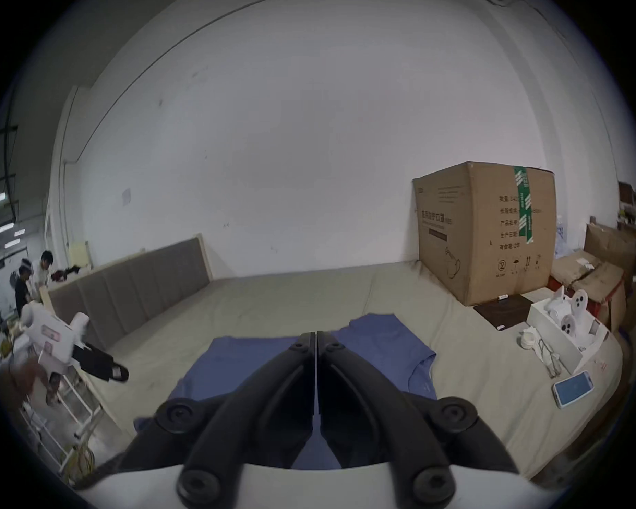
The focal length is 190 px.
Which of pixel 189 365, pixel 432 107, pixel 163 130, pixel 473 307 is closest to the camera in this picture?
pixel 189 365

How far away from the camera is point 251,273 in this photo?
52.96 inches

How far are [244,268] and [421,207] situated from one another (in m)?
1.22

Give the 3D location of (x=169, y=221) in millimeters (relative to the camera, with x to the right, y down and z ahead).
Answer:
(-1284, -288, 1357)

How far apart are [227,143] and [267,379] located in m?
1.48

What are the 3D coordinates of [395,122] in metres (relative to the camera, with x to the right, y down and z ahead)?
(0.473, -0.797, 0.946)

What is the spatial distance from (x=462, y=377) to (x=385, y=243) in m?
0.92

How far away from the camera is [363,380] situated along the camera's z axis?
63 mm

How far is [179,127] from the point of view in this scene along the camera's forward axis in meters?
1.13

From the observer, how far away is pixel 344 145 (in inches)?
40.87

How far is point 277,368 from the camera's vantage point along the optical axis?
72mm

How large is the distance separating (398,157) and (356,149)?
25.8cm

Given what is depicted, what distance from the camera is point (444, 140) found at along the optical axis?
0.92 m

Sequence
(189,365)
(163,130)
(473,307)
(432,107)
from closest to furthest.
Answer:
(189,365), (473,307), (432,107), (163,130)

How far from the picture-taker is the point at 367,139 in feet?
3.30

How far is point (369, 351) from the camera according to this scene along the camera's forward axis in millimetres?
464

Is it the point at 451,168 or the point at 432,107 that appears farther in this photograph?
the point at 432,107

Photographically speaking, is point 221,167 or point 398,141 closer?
point 398,141

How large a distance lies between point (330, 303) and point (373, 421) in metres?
0.75

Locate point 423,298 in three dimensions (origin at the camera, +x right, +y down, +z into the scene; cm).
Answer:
(41.3, 17.2, 67.5)

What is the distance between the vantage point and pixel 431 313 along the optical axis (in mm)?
572

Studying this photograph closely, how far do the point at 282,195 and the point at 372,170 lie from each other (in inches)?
22.55
